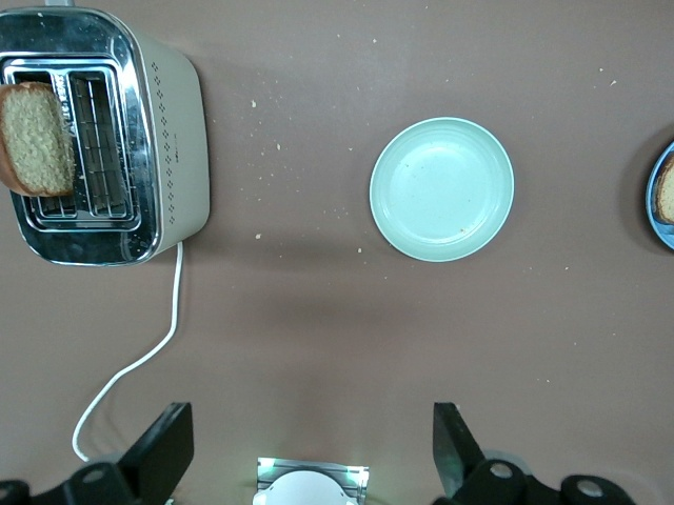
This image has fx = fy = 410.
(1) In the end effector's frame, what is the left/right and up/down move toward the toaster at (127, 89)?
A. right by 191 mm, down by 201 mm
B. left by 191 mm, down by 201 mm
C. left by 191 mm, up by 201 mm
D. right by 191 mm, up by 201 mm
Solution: C
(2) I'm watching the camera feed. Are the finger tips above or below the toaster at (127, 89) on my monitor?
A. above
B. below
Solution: B
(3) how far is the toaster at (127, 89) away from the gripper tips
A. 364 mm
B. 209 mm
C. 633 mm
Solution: A
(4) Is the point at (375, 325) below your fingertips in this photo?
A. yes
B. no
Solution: B
